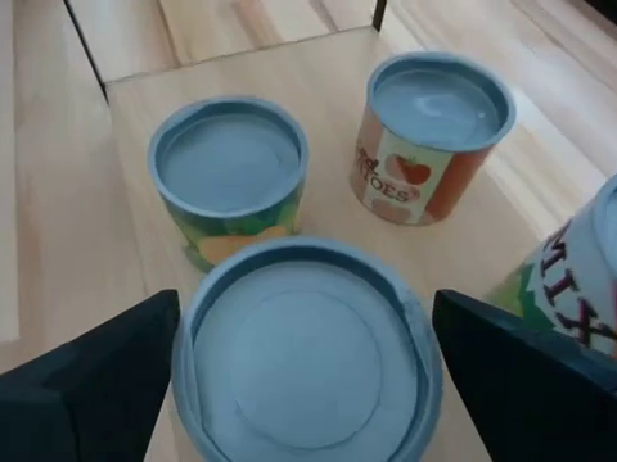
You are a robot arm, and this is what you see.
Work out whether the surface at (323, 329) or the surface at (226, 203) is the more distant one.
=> The surface at (226, 203) is further.
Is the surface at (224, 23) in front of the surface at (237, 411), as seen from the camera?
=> No.
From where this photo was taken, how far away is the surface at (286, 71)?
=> The surface at (286, 71) sits about 29.2 centimetres away.
